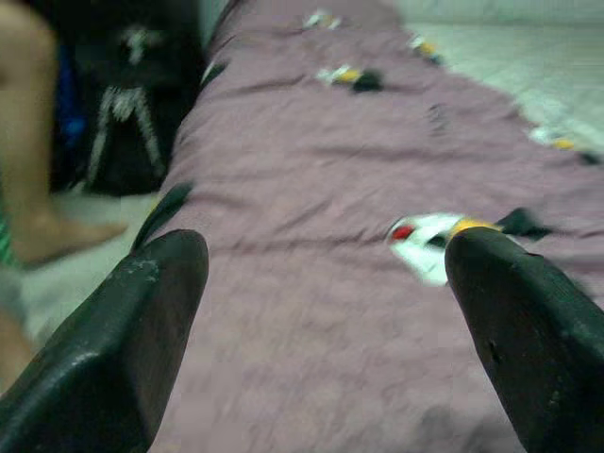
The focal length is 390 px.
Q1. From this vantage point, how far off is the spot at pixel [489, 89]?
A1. around 64.4 cm

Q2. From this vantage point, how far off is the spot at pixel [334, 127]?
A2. around 51.0 cm

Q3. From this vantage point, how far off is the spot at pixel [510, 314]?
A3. around 7.3 cm

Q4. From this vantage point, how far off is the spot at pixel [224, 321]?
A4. around 25.0 cm

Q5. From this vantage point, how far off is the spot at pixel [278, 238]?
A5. around 31.8 cm

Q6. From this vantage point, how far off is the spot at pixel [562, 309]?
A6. around 6.1 cm

